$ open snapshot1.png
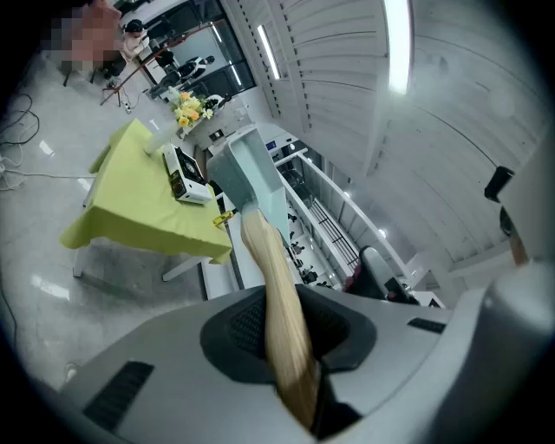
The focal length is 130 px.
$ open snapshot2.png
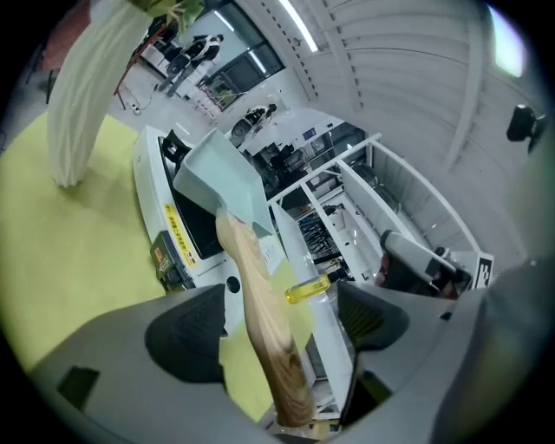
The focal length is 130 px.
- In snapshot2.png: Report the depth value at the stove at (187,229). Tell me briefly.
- Somewhere near 0.4 ft.
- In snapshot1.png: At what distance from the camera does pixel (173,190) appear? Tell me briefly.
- The depth is 1.7 ft.
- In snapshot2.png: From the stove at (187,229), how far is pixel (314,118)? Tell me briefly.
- It's about 15.6 ft.
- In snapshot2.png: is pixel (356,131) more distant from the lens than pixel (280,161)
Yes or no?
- yes
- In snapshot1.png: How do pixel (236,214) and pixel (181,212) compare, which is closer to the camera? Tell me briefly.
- That's pixel (181,212).
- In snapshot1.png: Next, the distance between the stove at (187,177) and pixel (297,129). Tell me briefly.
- Around 11.8 ft.
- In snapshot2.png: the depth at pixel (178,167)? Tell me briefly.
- Approximately 0.5 ft.
